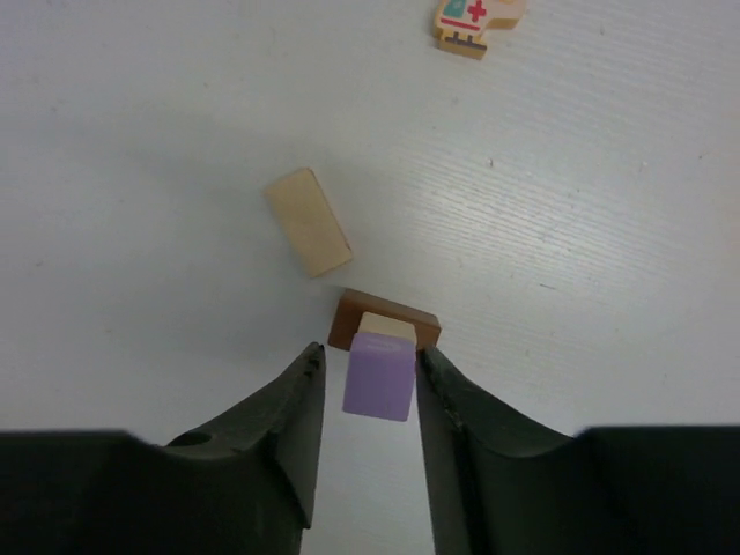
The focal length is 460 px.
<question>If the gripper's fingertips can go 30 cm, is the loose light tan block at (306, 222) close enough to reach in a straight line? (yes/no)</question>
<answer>yes</answer>
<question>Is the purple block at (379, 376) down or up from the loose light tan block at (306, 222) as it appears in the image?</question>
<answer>down</answer>
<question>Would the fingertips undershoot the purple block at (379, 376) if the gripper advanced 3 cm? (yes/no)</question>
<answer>no</answer>
